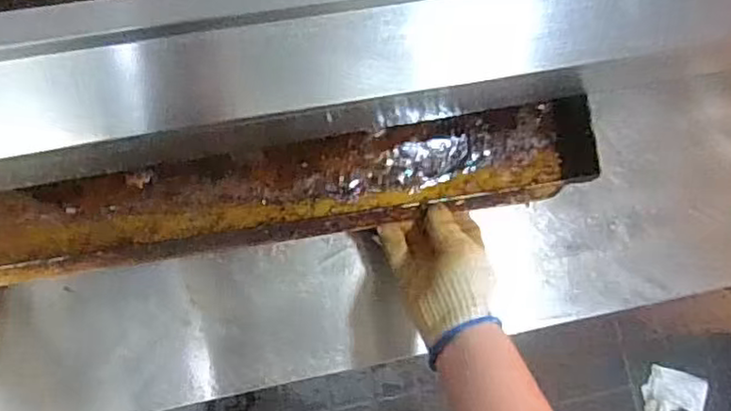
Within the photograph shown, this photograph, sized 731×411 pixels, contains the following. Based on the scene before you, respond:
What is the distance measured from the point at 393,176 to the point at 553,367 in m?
1.008

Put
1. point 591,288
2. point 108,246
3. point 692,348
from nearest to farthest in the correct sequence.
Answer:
point 108,246 → point 591,288 → point 692,348

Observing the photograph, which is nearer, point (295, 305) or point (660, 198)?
point (295, 305)

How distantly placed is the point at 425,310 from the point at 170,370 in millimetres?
265

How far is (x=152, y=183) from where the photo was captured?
24.37 inches

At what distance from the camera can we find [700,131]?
30.20 inches

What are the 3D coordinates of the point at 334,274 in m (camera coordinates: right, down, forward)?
(-0.033, 0.072, 0.663)

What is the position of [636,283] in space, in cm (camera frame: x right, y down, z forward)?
(28.6, 8.5, 72.6)

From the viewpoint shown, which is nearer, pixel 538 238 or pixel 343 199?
pixel 343 199

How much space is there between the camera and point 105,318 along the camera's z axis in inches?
24.63

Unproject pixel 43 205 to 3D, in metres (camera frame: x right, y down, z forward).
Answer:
(-0.308, 0.000, 0.593)

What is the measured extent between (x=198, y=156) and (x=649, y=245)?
490 millimetres

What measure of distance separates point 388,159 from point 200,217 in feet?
0.652

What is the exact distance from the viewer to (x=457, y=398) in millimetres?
532

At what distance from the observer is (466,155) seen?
69.7 cm

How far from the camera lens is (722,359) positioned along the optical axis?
1.523m

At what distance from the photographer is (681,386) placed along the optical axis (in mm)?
1455

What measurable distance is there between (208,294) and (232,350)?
0.200 ft

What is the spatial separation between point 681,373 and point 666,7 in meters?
1.132

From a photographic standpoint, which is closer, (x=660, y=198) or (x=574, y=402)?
(x=660, y=198)

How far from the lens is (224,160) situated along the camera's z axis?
2.071 ft

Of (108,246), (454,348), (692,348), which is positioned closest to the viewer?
(454,348)

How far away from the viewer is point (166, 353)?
0.630 meters
